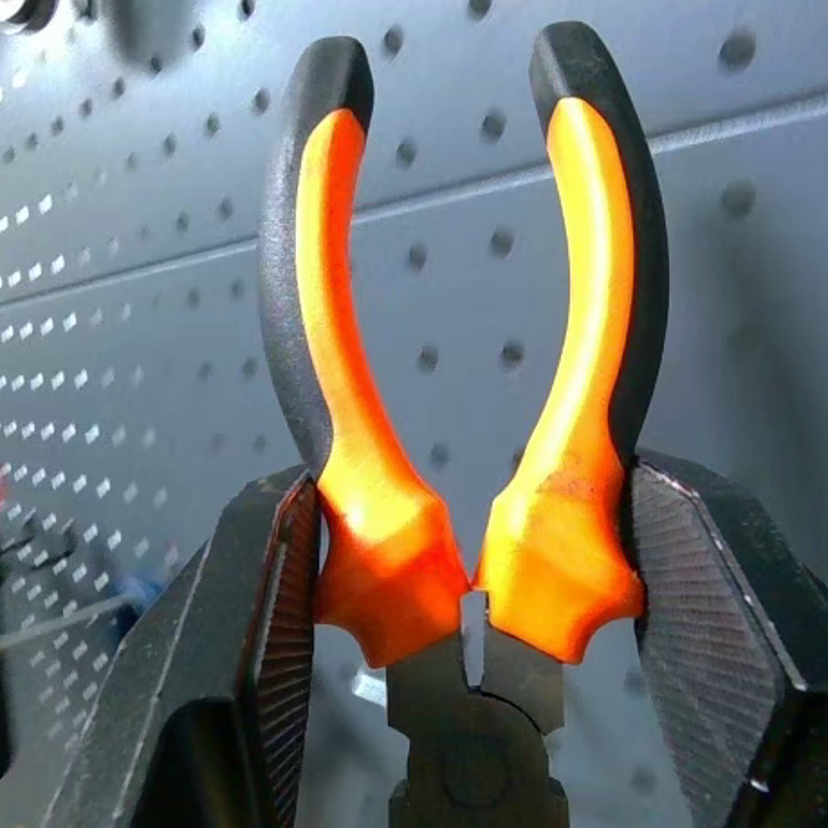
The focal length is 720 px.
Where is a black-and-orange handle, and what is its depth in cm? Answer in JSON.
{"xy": [556, 572], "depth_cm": 8.0}
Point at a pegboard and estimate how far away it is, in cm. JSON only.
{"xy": [55, 289], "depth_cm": 31.6}
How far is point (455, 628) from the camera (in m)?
0.082
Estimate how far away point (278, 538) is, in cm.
7.7
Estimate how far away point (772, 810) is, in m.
0.063
